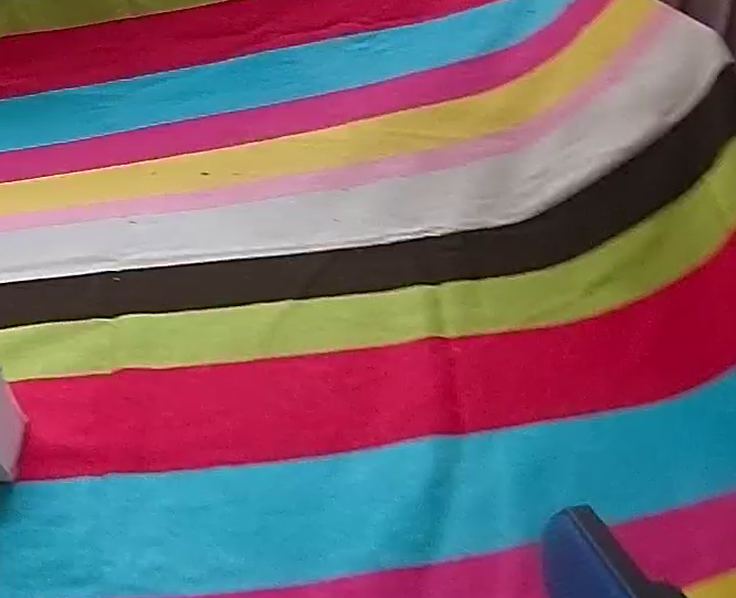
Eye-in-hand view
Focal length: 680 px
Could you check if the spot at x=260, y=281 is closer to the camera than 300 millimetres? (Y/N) N
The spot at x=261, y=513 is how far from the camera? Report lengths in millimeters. 286 millimetres
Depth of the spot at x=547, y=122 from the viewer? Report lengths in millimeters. 470 millimetres
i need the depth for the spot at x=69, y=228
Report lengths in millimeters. 432 millimetres
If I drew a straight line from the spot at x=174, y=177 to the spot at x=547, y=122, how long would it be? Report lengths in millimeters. 275 millimetres
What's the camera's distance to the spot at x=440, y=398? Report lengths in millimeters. 342 millimetres
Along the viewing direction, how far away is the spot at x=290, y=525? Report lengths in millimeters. 283 millimetres
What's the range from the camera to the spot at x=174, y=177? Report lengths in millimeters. 479 millimetres
